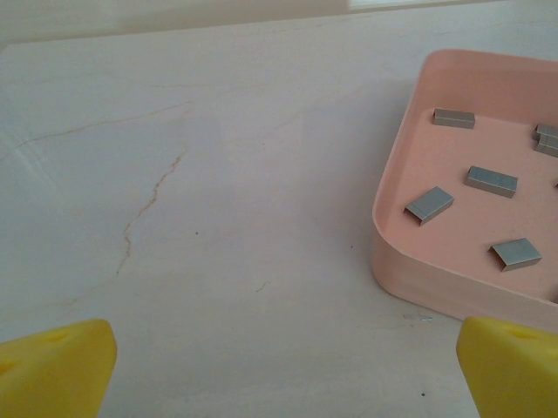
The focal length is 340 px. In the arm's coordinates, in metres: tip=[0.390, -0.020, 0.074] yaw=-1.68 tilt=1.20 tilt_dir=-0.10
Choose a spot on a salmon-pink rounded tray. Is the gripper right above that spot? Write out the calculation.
Salmon-pink rounded tray: at (452, 256)
Where the gripper would land: (289, 395)
Gap right in the image ≈ 0.084 m
Gap up in the image ≈ 0.062 m
Image right, in the arm's axes = (cos(yaw), sin(yaw)) = (cos(-1.68), sin(-1.68)) = (-0.109, -0.994)
Image up, in the arm's axes = (-sin(yaw), cos(yaw)) = (0.994, -0.109)
Move = gap right · image right + gap up · image up = 0.084 · (-0.109, -0.994) + 0.062 · (0.994, -0.109) = (0.052, -0.090) m
Goal = tip + move = (0.390, -0.020) + (0.052, -0.090) = (0.442, -0.110) m
Distance to move = √(0.052² + (-0.090)²) = 0.104 m
Lined up (within 0.02 m)? 0.104 ≥ 0.02, so no
